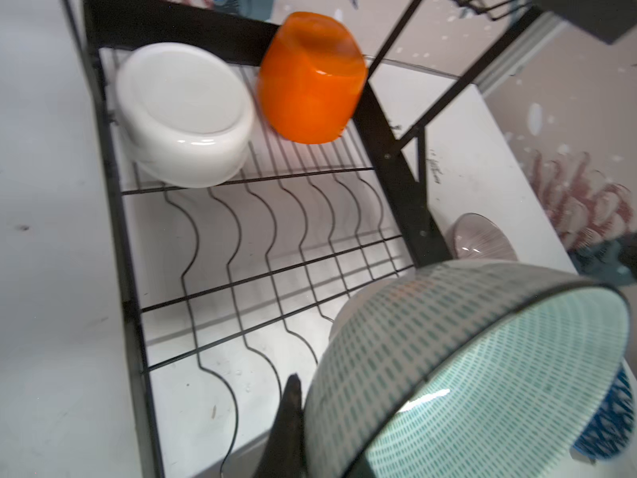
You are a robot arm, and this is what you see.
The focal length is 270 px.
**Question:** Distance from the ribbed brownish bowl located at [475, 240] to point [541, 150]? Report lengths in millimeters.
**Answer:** 427 mm

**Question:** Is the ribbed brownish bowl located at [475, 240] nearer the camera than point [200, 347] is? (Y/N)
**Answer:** N

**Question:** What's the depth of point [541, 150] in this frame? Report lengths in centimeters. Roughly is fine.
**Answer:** 62 cm or so.

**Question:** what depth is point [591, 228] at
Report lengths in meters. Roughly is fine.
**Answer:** Its depth is about 0.56 m.

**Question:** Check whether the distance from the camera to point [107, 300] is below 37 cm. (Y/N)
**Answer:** Y

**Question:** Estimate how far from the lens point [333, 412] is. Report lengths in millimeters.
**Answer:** Estimated at 62 mm.

